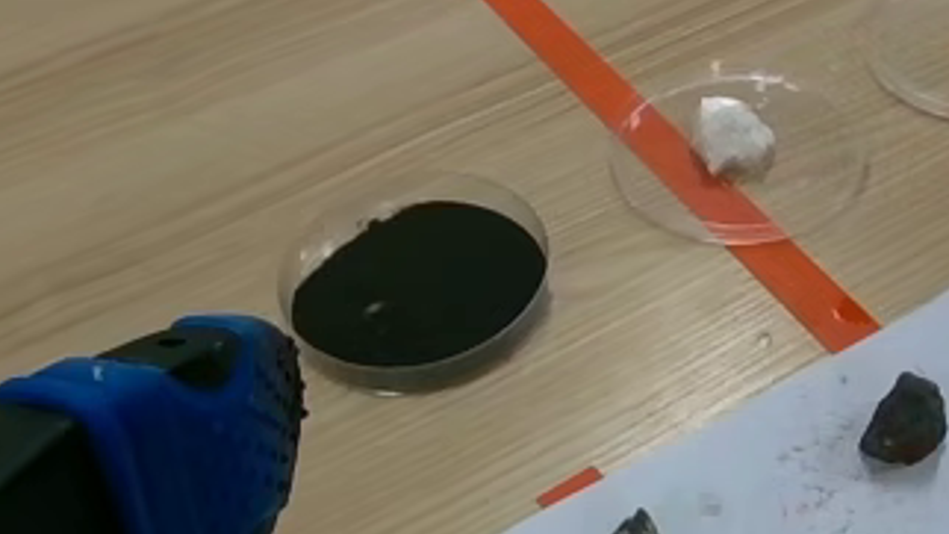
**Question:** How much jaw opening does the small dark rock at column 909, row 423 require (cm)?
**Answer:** 2.2 cm

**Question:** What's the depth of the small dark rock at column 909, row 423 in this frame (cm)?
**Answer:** 32.4 cm

